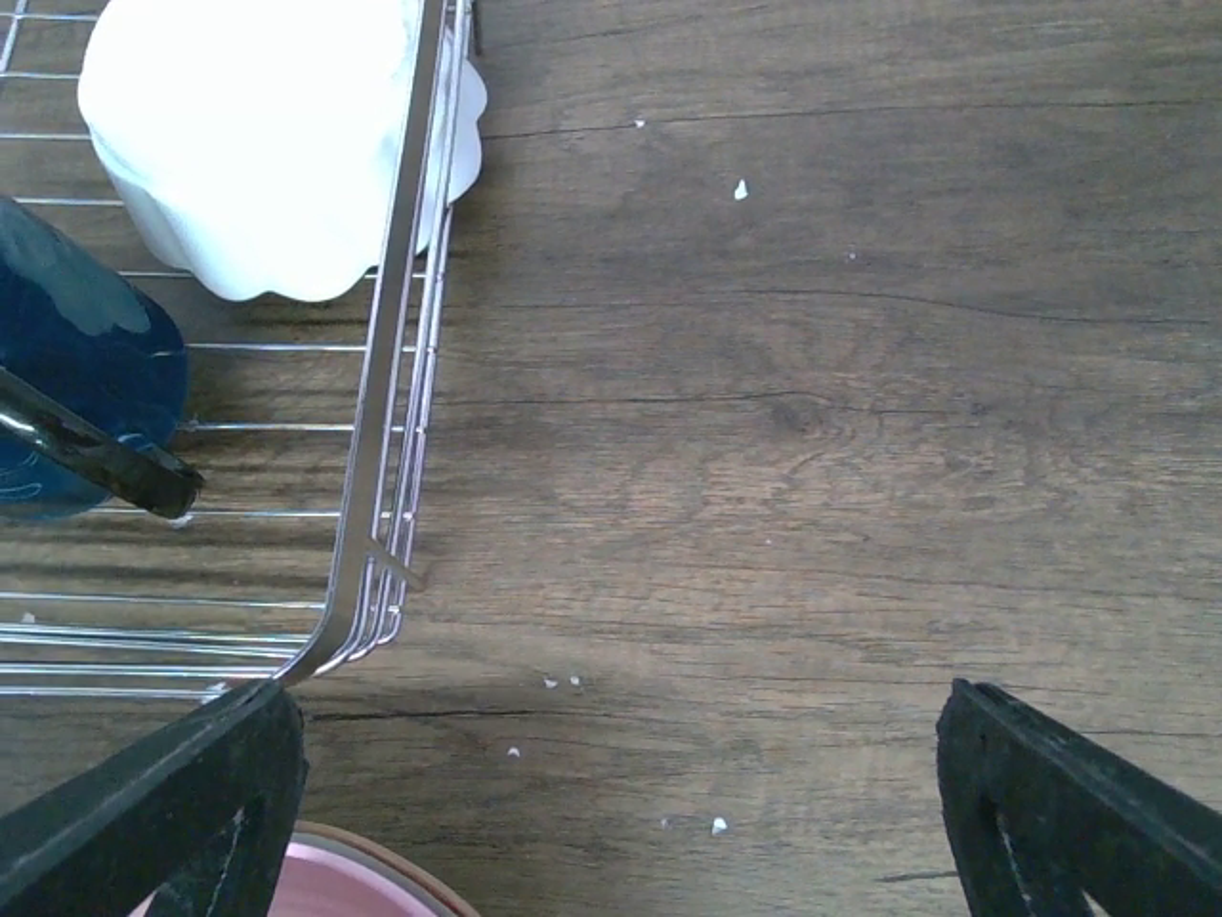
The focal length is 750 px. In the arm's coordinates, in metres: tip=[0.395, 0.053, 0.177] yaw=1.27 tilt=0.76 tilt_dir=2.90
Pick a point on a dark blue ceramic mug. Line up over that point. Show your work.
Dark blue ceramic mug: at (90, 352)
Going straight down, the gripper lands at: (642, 714)
Offset right in the image: about -0.160 m
Offset up in the image: about 0.099 m
Image right, in the arm's axes = (cos(yaw), sin(yaw)) = (cos(1.27), sin(1.27)) = (0.296, 0.955)
Image up, in the arm's axes = (-sin(yaw), cos(yaw)) = (-0.955, 0.296)
Move = offset right * image right + offset up * image up = -0.160 * (0.296, 0.955) + 0.099 * (-0.955, 0.296) = (-0.142, -0.123) m
New position = tip + move = (0.395, 0.053) + (-0.142, -0.123) = (0.253, -0.070) m
Length of the move = sqrt((-0.142)^2 + (-0.123)^2) = 0.188 m
Lined up already (within 0.02 m)? 0.188 >= 0.02, so no
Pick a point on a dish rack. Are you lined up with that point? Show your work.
Dish rack: at (125, 602)
Going straight down, the gripper lands at: (642, 714)
Offset right in the image: about -0.187 m
Offset up in the image: about 0.036 m
Image right, in the arm's axes = (cos(yaw), sin(yaw)) = (cos(1.27), sin(1.27)) = (0.296, 0.955)
Image up, in the arm's axes = (-sin(yaw), cos(yaw)) = (-0.955, 0.296)
Move = offset right * image right + offset up * image up = -0.187 * (0.296, 0.955) + 0.036 * (-0.955, 0.296) = (-0.090, -0.168) m
New position = tip + move = (0.395, 0.053) + (-0.090, -0.168) = (0.305, -0.115) m
Length of the move = sqrt((-0.090)^2 + (-0.168)^2) = 0.191 m
Lined up (within 0.02 m)? 0.191 >= 0.02, so no
